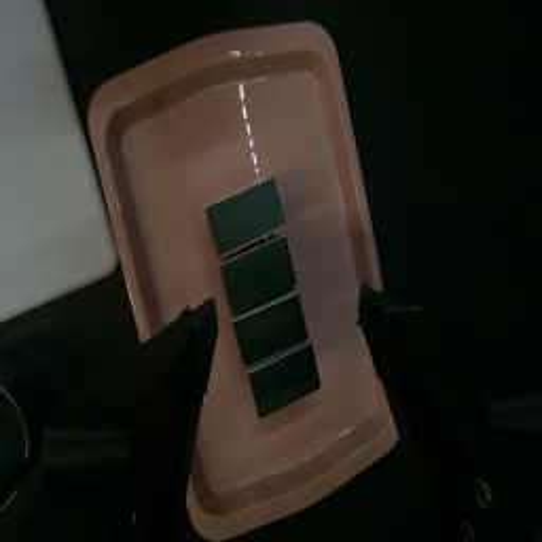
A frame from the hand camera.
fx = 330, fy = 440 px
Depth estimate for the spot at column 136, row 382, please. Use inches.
3.3 in
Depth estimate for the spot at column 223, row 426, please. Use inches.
8.5 in
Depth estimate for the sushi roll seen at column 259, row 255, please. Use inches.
7.2 in
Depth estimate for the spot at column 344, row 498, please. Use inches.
9.2 in
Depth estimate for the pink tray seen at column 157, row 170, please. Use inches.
7.9 in
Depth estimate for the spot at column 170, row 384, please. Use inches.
3.5 in
